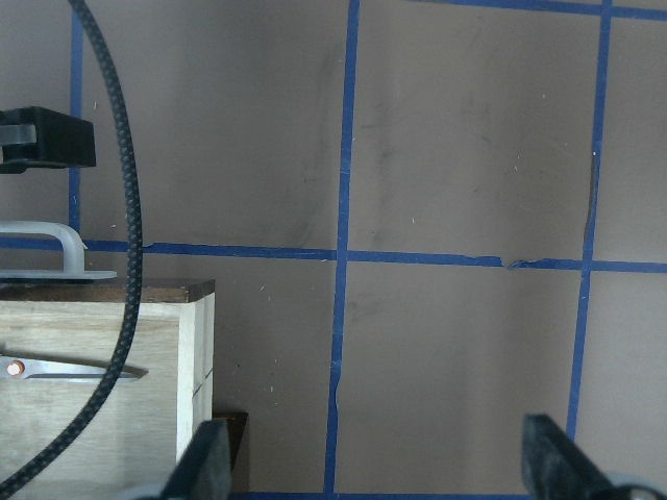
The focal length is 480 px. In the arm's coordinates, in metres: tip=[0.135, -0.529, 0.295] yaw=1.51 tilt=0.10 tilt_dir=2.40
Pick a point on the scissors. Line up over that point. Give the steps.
Scissors: pixel (15, 369)
Where the gripper would land: (331, 305)
Gap right in the image ≈ -0.215 m
Gap up in the image ≈ -0.018 m
Image right, in the arm's axes = (cos(yaw), sin(yaw)) = (cos(1.51), sin(1.51)) = (0.061, 0.998)
Image up, in the arm's axes = (-sin(yaw), cos(yaw)) = (-0.998, 0.061)
Move = gap right × image right + gap up × image up = -0.215 × (0.061, 0.998) + (-0.018) × (-0.998, 0.061) = (0.005, -0.216) m
Goal = tip + move = (0.135, -0.529) + (0.005, -0.216) = (0.140, -0.745) m
Length of the move = √(0.005² + (-0.216)²) = 0.216 m
Already lined up (within 0.02 m)? 0.216 ≥ 0.02, so no
